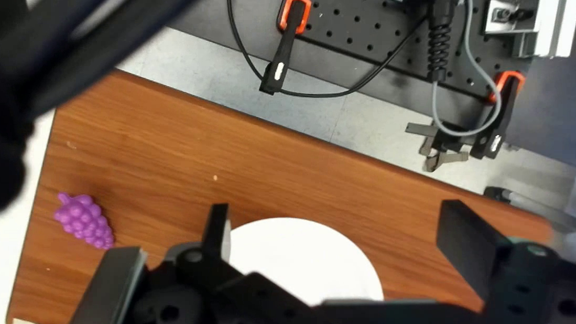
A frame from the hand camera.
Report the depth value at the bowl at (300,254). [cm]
43.3 centimetres
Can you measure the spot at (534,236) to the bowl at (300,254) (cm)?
28.3 centimetres
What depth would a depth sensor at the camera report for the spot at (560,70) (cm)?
49.1 centimetres
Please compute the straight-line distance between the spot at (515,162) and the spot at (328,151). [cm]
111.1 centimetres
